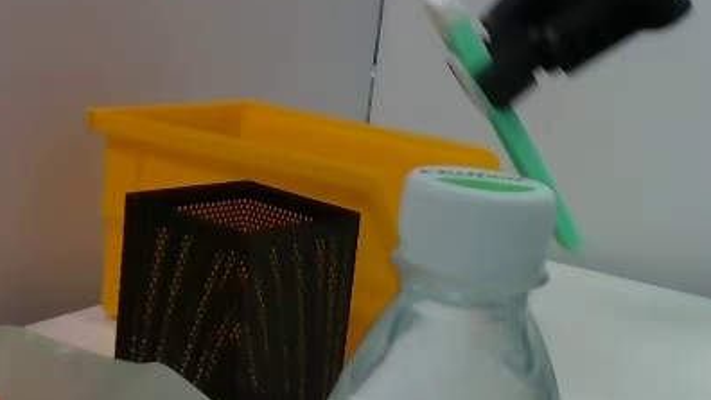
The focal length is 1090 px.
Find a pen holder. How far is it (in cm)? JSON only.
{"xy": [234, 268], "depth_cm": 43.4}
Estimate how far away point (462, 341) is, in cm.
21.5
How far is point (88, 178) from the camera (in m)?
0.667
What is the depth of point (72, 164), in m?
0.653
